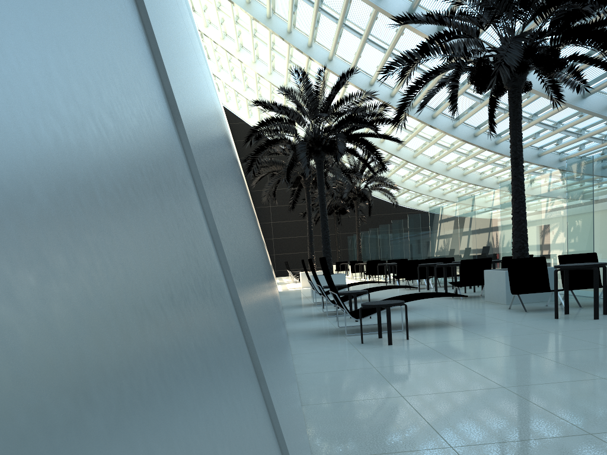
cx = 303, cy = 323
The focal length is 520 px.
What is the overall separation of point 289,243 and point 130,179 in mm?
39842

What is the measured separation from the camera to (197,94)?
8.91ft

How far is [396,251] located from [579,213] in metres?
14.2

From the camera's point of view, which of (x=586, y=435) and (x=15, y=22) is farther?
(x=586, y=435)

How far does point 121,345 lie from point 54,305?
4.0 inches

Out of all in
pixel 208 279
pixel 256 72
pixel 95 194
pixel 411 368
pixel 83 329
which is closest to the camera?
pixel 83 329

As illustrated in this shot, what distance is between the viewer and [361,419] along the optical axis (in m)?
3.58

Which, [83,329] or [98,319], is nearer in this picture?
[83,329]

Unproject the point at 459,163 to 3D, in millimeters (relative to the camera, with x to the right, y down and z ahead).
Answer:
(7748, -7961, 25635)

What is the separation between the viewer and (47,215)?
35cm

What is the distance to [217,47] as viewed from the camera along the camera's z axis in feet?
95.6

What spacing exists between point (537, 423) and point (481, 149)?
2225cm

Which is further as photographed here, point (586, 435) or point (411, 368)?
point (411, 368)

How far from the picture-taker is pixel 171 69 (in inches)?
59.1

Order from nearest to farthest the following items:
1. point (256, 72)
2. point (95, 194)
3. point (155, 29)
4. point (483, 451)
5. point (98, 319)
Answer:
1. point (98, 319)
2. point (95, 194)
3. point (155, 29)
4. point (483, 451)
5. point (256, 72)

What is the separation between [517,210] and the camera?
33.2 feet

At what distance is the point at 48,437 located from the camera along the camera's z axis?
0.27m

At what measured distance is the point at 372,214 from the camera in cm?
4013

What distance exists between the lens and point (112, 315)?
0.42 m

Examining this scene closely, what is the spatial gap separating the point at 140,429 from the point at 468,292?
44.0 ft

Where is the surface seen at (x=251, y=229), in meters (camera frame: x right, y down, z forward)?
(-0.55, -0.98, 5.40)

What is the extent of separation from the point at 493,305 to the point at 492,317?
1.75m

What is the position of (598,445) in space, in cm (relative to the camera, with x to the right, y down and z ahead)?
(161, 67, 283)
